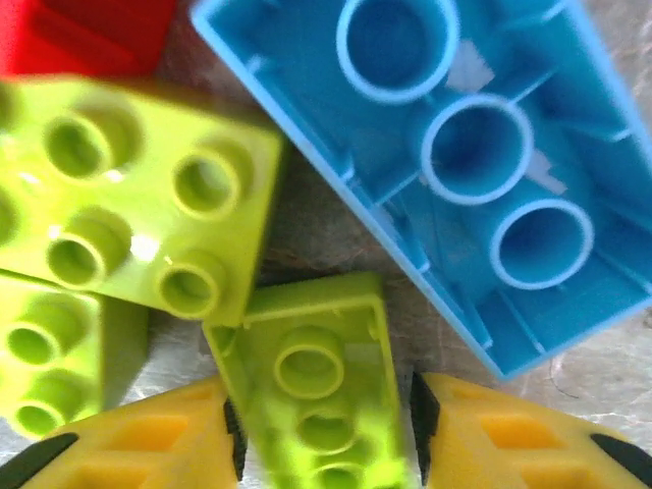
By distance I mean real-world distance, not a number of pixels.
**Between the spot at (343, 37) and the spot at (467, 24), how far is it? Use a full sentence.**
The spot at (467, 24) and the spot at (343, 37) sit about 27 mm from each other.

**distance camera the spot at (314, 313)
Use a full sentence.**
The estimated depth of the spot at (314, 313) from the camera is 67 mm.

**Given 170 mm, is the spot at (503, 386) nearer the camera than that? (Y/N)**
Y

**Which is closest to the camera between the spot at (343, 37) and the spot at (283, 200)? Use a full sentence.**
Of the spot at (343, 37) and the spot at (283, 200), the one in front from the camera's view is the spot at (343, 37).

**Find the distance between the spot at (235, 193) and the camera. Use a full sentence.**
As far as I can tell, the spot at (235, 193) is 51 mm from the camera.

